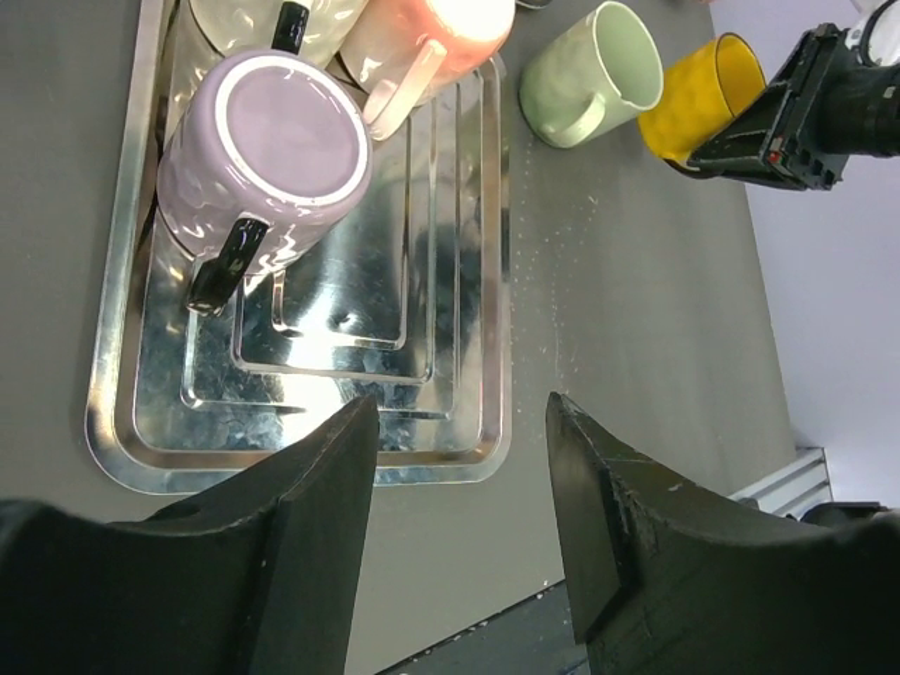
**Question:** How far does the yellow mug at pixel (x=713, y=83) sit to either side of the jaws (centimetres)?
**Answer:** right by 20.4

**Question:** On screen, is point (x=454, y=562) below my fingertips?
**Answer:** yes

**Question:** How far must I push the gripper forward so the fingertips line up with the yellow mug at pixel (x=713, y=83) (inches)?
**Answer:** 14.3

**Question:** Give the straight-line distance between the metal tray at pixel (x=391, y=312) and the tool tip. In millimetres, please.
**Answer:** 221

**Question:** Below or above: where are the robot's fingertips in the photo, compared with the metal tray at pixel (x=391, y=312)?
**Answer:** below

